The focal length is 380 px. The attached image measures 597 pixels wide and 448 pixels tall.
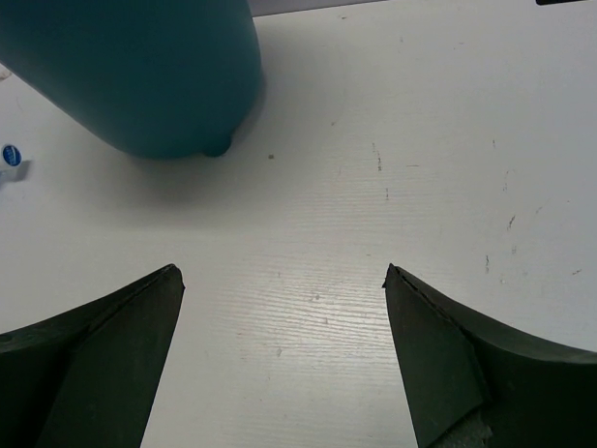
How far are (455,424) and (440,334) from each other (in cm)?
2.0

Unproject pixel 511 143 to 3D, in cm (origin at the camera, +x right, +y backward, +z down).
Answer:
(19.6, -34.7, -7.4)

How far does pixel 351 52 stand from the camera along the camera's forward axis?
43.6 centimetres

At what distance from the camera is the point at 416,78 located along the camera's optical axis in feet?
1.31

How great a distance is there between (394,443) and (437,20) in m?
0.43

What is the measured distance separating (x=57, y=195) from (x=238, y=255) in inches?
9.88

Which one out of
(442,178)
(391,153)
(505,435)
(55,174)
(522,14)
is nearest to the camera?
(505,435)

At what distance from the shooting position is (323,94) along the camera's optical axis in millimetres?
420

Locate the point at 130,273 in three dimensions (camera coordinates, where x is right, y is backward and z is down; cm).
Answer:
(-17.0, -37.9, 5.0)

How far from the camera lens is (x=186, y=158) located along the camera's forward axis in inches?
16.73

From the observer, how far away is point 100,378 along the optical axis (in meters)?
0.09

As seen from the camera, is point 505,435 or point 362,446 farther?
point 362,446

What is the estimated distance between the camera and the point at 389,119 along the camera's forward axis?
38.7 cm

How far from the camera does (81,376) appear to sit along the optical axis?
81 millimetres

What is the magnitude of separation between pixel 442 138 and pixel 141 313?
1.090 feet

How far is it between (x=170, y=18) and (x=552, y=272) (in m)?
0.34

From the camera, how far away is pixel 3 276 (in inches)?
16.29

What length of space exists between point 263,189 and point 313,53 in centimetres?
18.4

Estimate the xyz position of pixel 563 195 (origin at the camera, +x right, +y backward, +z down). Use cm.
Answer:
(22.4, -31.7, -2.4)

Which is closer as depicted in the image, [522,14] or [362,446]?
[362,446]

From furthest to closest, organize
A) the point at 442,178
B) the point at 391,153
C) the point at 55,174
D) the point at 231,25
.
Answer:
the point at 55,174
the point at 391,153
the point at 442,178
the point at 231,25

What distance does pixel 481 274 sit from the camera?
30.6cm

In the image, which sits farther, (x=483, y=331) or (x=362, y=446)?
(x=362, y=446)
